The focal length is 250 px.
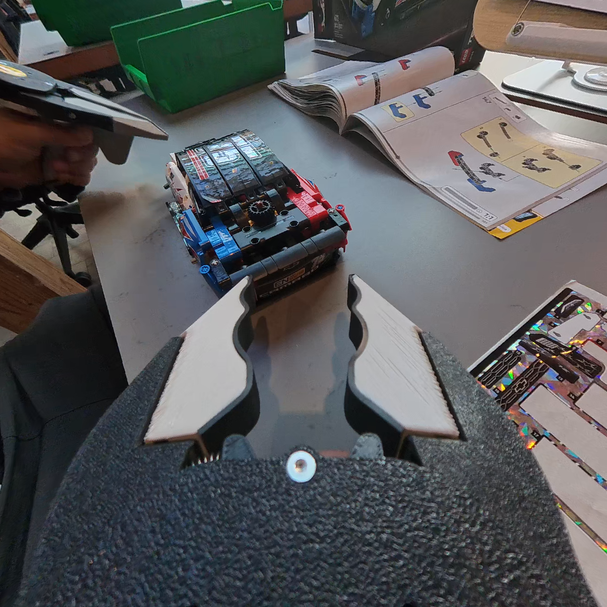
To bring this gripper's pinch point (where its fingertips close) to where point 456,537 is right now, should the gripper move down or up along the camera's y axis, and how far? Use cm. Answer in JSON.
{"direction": "down", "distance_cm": 5.3}

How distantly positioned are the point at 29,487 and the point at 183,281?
0.758 ft

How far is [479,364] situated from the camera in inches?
6.63

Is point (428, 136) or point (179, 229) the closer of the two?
point (179, 229)

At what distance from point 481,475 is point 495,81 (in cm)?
59.9

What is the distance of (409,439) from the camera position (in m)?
0.062

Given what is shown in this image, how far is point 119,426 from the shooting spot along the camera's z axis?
0.062 meters

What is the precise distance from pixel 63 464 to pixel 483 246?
0.438m

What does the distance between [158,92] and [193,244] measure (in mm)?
445

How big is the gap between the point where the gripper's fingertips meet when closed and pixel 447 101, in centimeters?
34.7

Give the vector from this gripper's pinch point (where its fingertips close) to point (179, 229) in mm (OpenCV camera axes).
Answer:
(-126, -61, 106)

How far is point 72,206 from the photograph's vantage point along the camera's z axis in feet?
4.235

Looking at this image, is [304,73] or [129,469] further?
[304,73]

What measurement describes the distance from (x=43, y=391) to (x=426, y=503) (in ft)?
1.334

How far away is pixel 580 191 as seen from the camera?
0.246 meters

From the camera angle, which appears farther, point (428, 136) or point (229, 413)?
point (428, 136)

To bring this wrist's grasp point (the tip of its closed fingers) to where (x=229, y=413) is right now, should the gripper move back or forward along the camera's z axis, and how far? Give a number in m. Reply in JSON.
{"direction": "back", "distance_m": 0.087}

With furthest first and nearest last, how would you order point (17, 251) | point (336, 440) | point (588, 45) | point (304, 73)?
1. point (17, 251)
2. point (304, 73)
3. point (588, 45)
4. point (336, 440)

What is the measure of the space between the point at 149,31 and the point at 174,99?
0.208 metres

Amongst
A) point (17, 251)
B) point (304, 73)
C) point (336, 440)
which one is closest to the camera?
point (336, 440)

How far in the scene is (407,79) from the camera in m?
0.354

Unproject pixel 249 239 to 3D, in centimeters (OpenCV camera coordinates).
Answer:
(-3.9, -4.7, 18.6)

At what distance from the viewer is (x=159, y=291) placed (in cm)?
23.7

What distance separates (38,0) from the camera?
19.21 inches

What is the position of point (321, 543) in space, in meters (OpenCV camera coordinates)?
(0.003, 0.039, 0.042)

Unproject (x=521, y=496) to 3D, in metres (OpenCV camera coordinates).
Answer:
(0.044, 0.039, 0.051)

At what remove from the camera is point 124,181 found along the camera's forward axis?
36.2 cm
